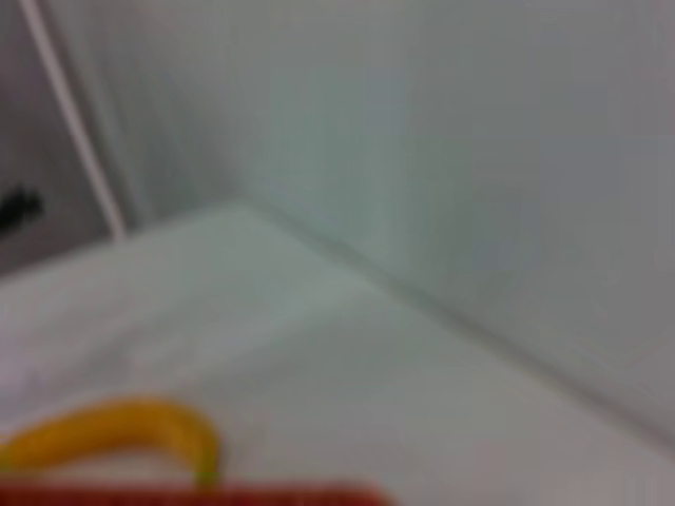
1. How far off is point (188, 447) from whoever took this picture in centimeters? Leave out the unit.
42.4
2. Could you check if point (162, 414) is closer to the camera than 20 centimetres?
No
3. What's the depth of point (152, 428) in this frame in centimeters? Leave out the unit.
44.2
